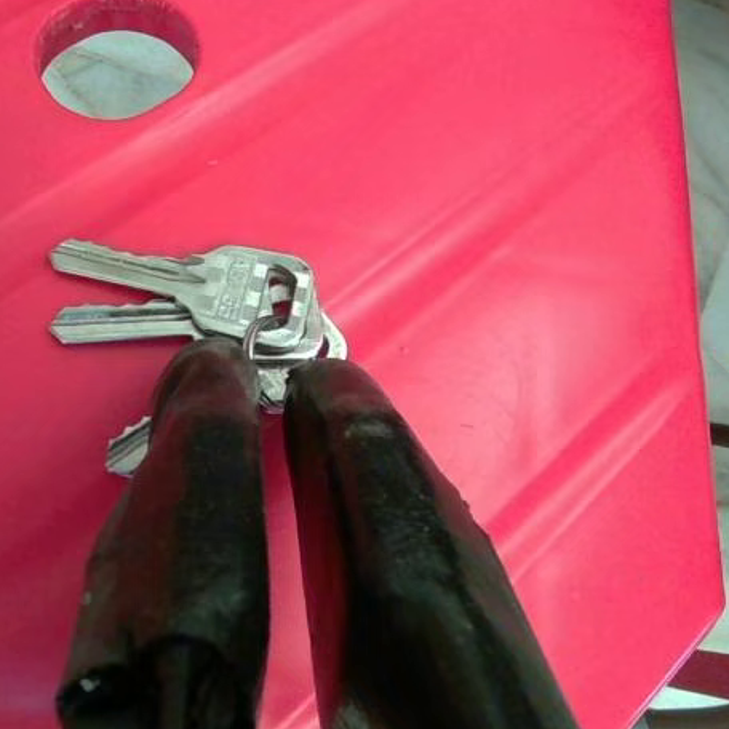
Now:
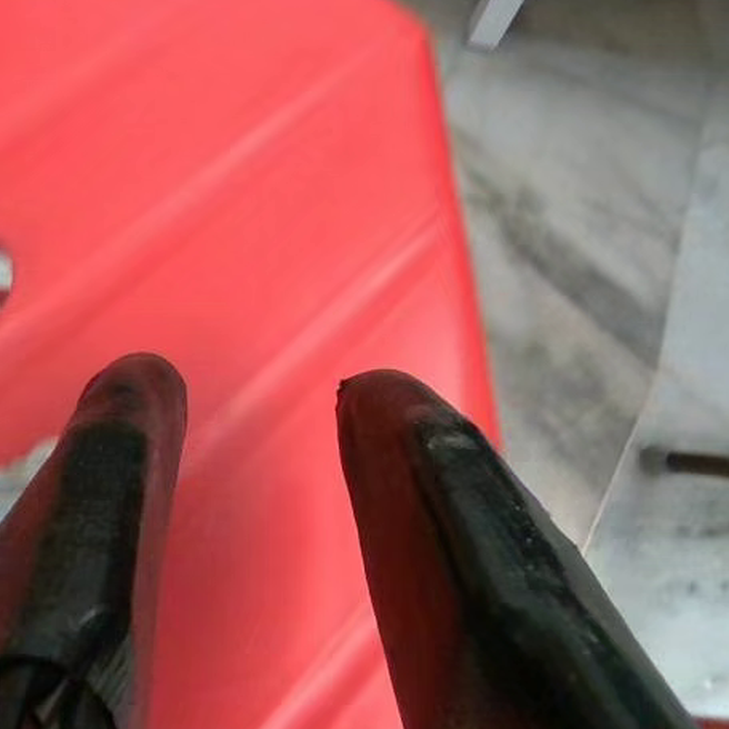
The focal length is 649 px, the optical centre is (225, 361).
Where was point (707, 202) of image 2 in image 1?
out of view
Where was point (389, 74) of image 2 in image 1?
out of view
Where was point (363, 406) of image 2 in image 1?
on the gripper
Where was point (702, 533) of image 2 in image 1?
hidden
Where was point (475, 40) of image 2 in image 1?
out of view
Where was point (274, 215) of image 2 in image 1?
[473, 37]
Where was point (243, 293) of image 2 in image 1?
[440, 119]
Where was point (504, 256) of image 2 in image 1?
hidden
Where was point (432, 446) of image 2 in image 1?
on the gripper
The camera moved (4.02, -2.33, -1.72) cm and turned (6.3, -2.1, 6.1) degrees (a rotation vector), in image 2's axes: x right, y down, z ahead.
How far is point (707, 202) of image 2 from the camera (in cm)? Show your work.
Match in image 1: out of view, so can't triangulate
Depth by eye ≈ 76.5 cm
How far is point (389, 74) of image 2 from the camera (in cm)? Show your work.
Match in image 1: out of view, so can't triangulate
Depth by eye ≈ 18.5 cm
